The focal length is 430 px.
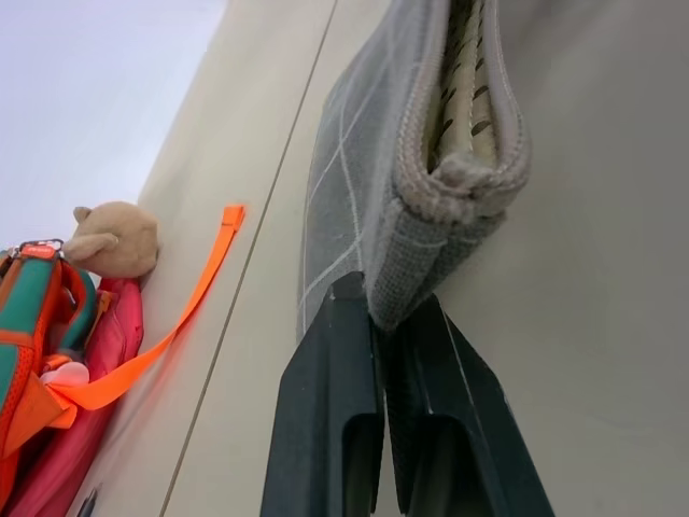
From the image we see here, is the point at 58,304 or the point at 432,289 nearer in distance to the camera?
the point at 432,289

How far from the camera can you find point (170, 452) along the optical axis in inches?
9.33

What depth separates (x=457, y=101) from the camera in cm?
6.6

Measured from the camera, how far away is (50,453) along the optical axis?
0.29 metres

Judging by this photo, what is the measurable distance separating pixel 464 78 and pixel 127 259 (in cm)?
38.0

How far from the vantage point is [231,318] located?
0.808 ft

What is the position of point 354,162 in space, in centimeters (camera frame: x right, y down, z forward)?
(0.4, -3.0, 13.1)

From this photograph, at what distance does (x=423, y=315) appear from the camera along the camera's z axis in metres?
0.07

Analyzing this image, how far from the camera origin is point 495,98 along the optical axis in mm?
64

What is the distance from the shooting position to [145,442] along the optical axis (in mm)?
263

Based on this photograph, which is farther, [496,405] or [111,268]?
[111,268]

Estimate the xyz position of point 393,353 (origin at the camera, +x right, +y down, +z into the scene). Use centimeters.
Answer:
(0.8, 1.5, 7.1)

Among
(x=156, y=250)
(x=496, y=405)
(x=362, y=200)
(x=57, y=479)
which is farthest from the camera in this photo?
(x=156, y=250)

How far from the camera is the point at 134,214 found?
38.8 cm

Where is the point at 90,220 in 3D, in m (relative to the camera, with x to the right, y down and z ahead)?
(-0.223, -0.036, 0.373)

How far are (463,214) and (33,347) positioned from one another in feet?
1.14

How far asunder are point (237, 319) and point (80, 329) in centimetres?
22.3

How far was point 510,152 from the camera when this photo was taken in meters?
0.06

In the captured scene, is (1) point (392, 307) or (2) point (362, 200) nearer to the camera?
(1) point (392, 307)

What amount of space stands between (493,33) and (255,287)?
19.2 cm

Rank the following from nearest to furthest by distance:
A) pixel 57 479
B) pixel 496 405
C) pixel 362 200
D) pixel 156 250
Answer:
1. pixel 496 405
2. pixel 362 200
3. pixel 57 479
4. pixel 156 250

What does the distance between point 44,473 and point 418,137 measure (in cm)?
35.3

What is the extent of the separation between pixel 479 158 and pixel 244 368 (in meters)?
0.18
